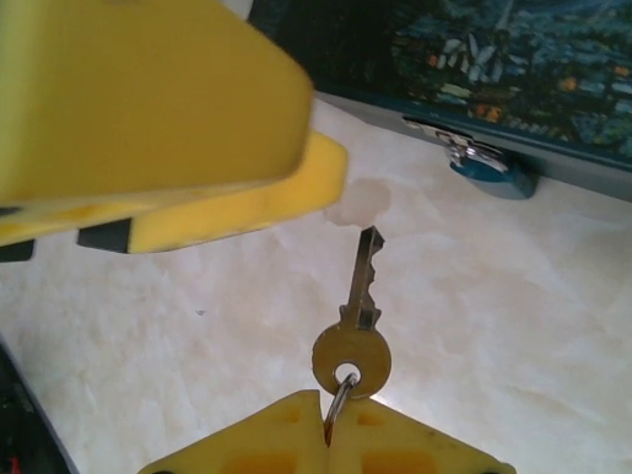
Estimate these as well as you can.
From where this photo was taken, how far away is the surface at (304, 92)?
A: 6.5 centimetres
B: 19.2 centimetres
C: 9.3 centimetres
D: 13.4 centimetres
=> A
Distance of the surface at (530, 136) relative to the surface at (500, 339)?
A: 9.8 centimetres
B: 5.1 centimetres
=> A
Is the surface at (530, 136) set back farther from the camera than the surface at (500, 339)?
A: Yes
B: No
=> B
